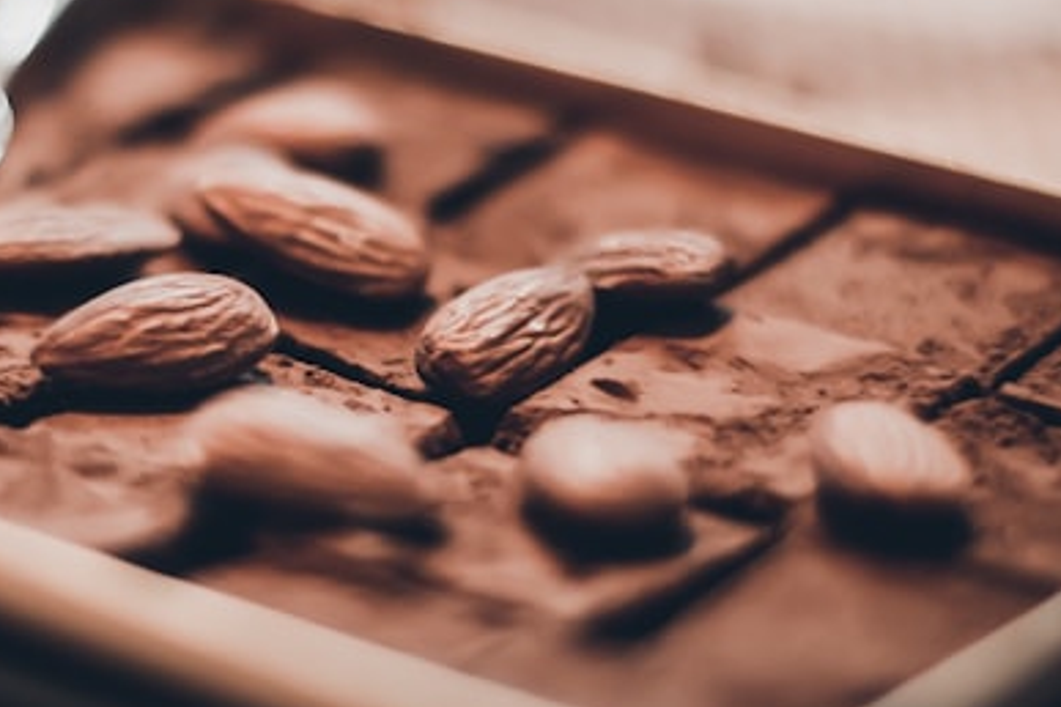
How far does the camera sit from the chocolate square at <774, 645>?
29.5 centimeters from the camera.
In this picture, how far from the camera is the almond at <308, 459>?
Maybe 30.7 centimeters.
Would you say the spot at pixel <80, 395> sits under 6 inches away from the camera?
No.
